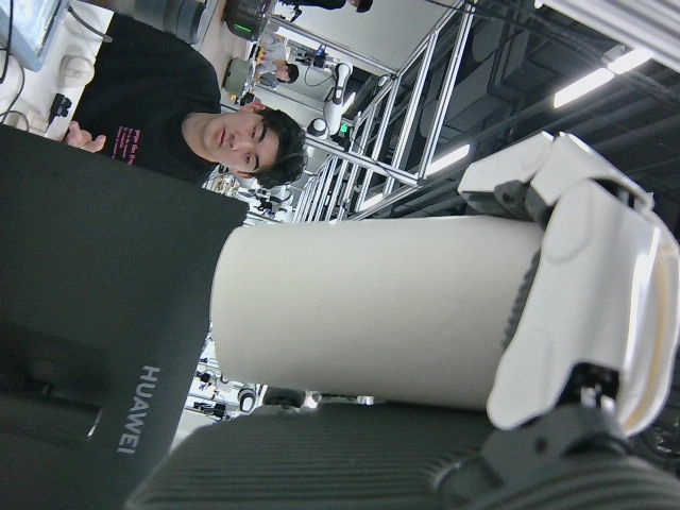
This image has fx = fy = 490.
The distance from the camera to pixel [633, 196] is 10 centimetres.
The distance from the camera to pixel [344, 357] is 12 centimetres.
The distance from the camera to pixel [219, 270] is 14 centimetres.
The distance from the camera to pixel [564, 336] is 9 centimetres.
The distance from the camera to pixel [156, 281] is 56 centimetres.
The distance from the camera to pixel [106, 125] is 119 centimetres.
